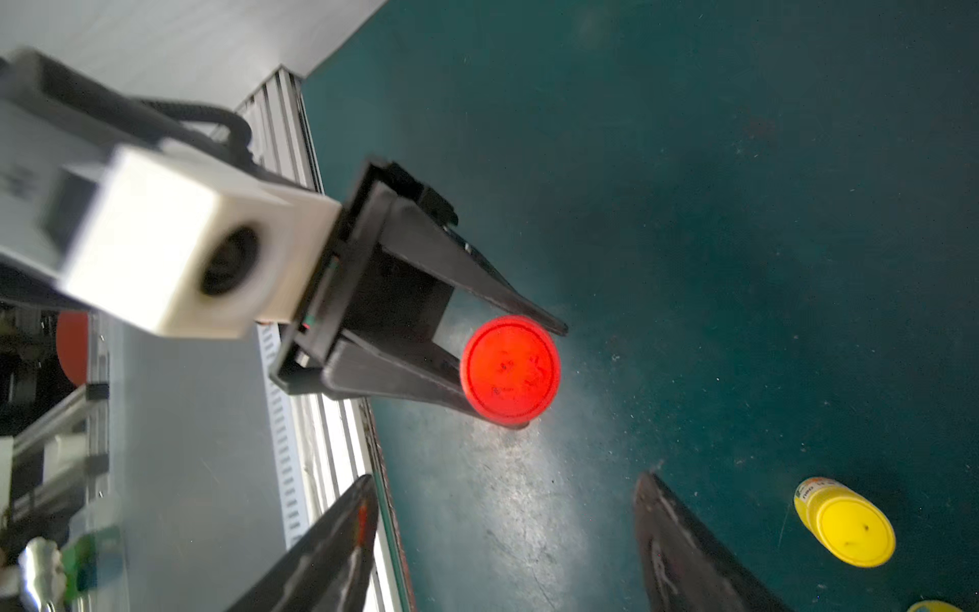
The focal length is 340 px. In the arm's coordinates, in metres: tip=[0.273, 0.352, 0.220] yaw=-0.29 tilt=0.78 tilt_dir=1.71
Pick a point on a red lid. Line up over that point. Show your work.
Red lid: pixel (511, 364)
Spot straight below the gripper: (593, 423)
Offset right in the image ≈ -0.001 m
Offset up in the image ≈ 0.034 m
Image right, in the arm's axes = (cos(yaw), sin(yaw)) = (cos(-0.29), sin(-0.29)) = (0.958, -0.286)
Image up, in the arm's axes = (-sin(yaw), cos(yaw)) = (0.286, 0.958)
Move = offset right × image right + offset up × image up = -0.001 × (0.958, -0.286) + 0.034 × (0.286, 0.958) = (0.009, 0.033) m
New position = tip + move = (0.273, 0.352) + (0.009, 0.033) = (0.282, 0.385) m
Length of the move = √(0.009² + 0.033²) = 0.034 m
Lined up before the move (within 0.02 m)? 0.034 ≥ 0.02, so no
